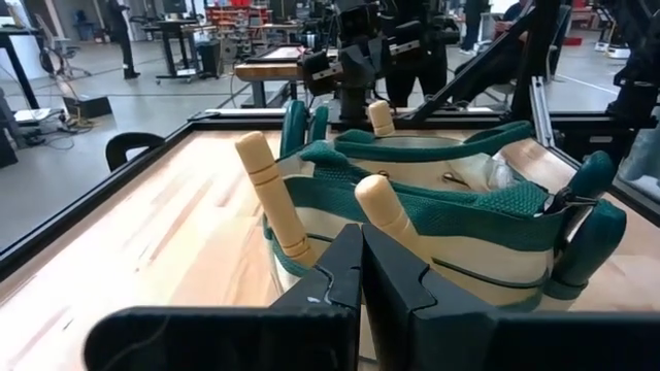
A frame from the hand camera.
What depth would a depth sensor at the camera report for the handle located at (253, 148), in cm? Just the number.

17.7

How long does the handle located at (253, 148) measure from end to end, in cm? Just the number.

7.7

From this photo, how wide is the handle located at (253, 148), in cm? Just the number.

1.5

